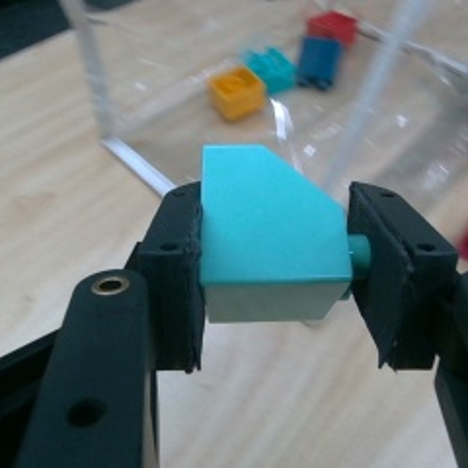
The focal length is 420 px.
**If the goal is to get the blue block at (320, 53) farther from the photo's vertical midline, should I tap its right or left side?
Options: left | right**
left

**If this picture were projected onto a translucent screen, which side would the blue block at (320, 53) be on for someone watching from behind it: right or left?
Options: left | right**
left

